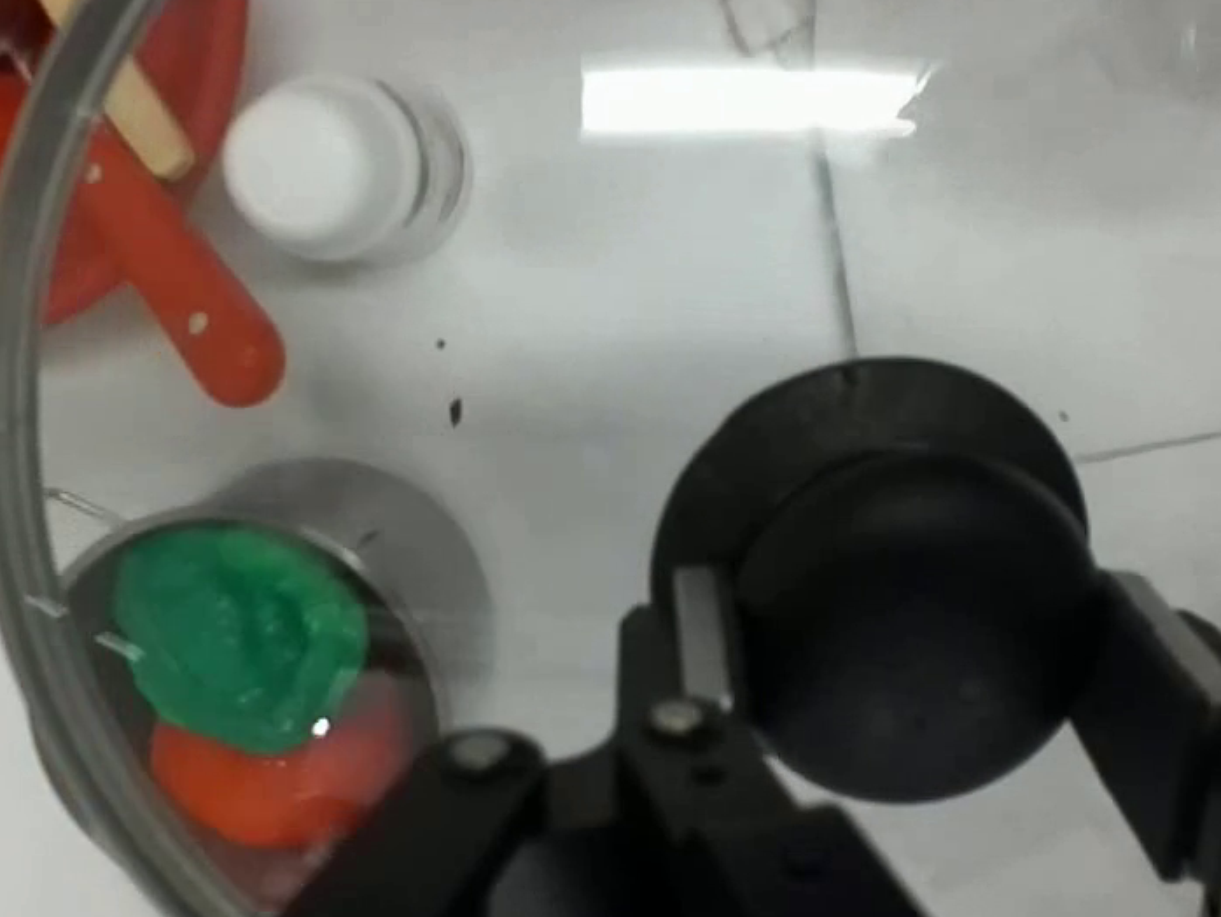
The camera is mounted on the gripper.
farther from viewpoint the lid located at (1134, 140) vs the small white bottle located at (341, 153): lid
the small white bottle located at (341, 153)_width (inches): 1.5
